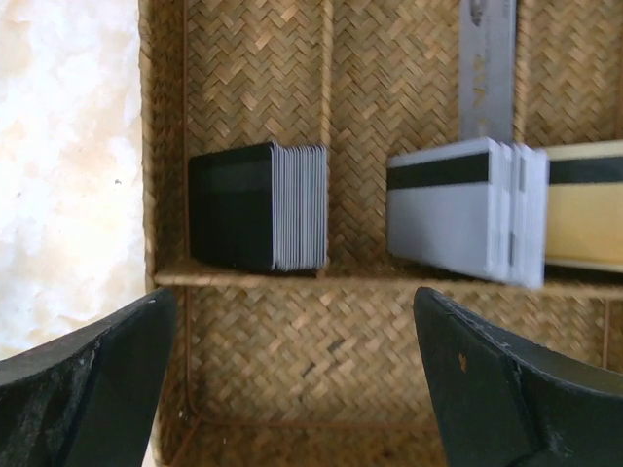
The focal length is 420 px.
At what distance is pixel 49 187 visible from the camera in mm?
253

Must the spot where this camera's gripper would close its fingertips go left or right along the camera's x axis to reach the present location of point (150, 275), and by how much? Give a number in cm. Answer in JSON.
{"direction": "left", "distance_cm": 6.8}

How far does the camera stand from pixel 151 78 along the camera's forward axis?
19.0 centimetres

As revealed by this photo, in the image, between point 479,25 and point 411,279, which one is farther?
point 479,25

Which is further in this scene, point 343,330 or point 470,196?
point 343,330

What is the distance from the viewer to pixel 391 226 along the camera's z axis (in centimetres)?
23.8

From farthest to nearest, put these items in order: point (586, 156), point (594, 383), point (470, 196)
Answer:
point (586, 156) > point (470, 196) > point (594, 383)

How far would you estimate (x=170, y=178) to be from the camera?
8.64 inches

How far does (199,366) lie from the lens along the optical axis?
0.257 meters

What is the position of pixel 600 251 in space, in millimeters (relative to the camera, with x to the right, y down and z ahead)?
(134, 8, 196)

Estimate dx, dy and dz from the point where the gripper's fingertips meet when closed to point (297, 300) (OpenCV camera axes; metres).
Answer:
(-0.003, 0.018, 0.104)

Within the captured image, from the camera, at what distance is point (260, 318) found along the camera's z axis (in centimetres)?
25.4

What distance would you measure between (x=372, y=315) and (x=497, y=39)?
0.159 meters

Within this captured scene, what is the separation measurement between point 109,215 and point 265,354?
127 millimetres

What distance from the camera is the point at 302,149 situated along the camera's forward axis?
0.599 ft

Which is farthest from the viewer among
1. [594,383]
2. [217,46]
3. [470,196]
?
[217,46]

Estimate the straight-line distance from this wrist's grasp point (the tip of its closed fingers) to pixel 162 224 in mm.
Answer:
92

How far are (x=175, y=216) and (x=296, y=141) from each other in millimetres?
81

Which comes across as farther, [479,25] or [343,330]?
[343,330]

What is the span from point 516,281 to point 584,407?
0.112 m

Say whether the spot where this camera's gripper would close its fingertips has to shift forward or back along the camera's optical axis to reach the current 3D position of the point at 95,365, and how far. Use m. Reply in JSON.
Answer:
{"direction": "back", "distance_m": 0.060}

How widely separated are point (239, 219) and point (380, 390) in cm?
13.8

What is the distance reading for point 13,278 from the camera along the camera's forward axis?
257 mm

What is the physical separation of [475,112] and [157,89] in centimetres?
16.0

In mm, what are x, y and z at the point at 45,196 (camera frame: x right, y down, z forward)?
(-163, -23, 254)

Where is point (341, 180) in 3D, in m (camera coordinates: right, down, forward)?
(0.017, -0.031, 0.246)

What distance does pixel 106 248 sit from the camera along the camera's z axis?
255mm
